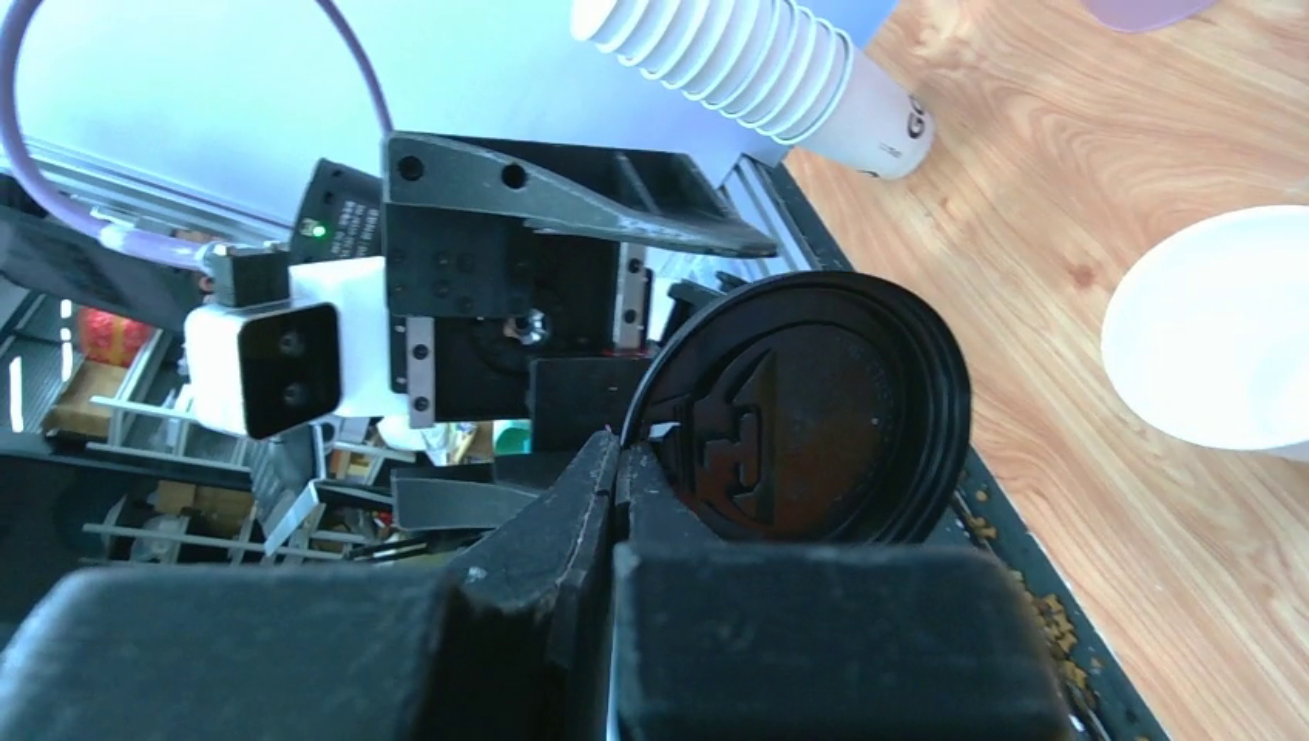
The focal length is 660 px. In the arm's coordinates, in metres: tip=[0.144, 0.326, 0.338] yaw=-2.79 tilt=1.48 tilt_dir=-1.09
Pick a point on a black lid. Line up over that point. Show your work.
Black lid: pixel (806, 382)
Going straight down, the gripper lands at: (1225, 603)
Error right in the picture ~ 0.024 m (as if seen from straight overhead; perspective puts the point's pixel left of the landing spot)
Error up in the picture ~ 0.017 m
Picture right, in the arm's axes = (cos(yaw), sin(yaw)) = (cos(-2.79), sin(-2.79)) = (-0.939, -0.344)
Picture up, in the arm's axes = (-sin(yaw), cos(yaw)) = (0.344, -0.939)
Move = error right * picture right + error up * picture up = 0.024 * (-0.939, -0.344) + 0.017 * (0.344, -0.939) = (-0.017, -0.024) m
Target = tip + move = (0.144, 0.326) + (-0.017, -0.024) = (0.127, 0.302) m
Distance to move = sqrt((-0.017)**2 + (-0.024)**2) = 0.029 m
Lined up to begin with (within 0.02 m)? 0.029 >= 0.02, so no
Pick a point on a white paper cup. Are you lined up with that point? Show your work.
White paper cup: pixel (1206, 317)
Going straight down, the gripper lands at: (1225, 603)
Error right in the picture ~ 0.059 m (as if seen from straight overhead; perspective puts the point's pixel left of the landing spot)
Error up in the picture ~ 0.094 m
Picture right, in the arm's axes = (cos(yaw), sin(yaw)) = (cos(-2.79), sin(-2.79)) = (-0.939, -0.344)
Picture up, in the arm's axes = (-sin(yaw), cos(yaw)) = (0.344, -0.939)
Move = error right * picture right + error up * picture up = 0.059 * (-0.939, -0.344) + 0.094 * (0.344, -0.939) = (-0.023, -0.109) m
Target = tip + move = (0.144, 0.326) + (-0.023, -0.109) = (0.121, 0.217) m
Distance to move = sqrt((-0.023)**2 + (-0.109)**2) = 0.111 m
Lined up (within 0.02 m)? 0.111 >= 0.02, so no
